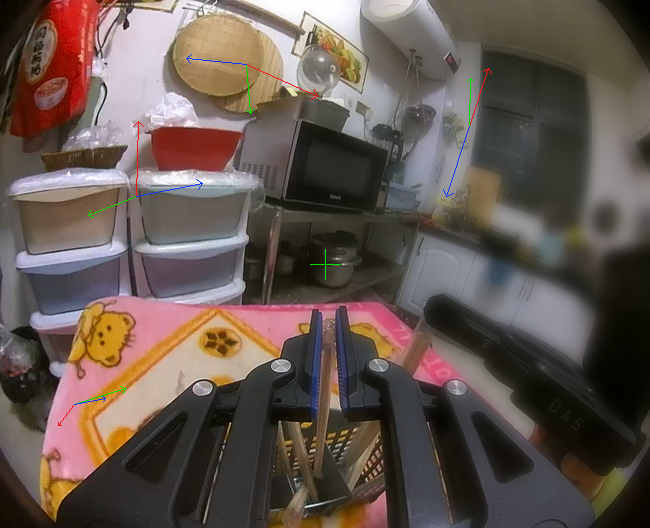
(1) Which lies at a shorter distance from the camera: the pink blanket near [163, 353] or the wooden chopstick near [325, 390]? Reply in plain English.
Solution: Going with the wooden chopstick.
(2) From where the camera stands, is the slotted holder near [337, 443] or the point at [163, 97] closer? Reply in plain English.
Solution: That's the slotted holder near [337, 443].
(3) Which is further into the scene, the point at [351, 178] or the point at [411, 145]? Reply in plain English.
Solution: The point at [411, 145] is further.
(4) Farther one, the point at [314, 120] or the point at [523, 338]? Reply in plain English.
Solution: Probably the point at [314, 120].
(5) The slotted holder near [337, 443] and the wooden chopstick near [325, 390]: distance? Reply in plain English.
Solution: approx 170 millimetres
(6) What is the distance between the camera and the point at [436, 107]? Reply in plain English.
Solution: It's about 1593 millimetres away.
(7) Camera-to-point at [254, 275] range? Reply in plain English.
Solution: Around 1017 millimetres.
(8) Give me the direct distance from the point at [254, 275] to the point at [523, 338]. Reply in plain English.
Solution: Close to 996 millimetres.
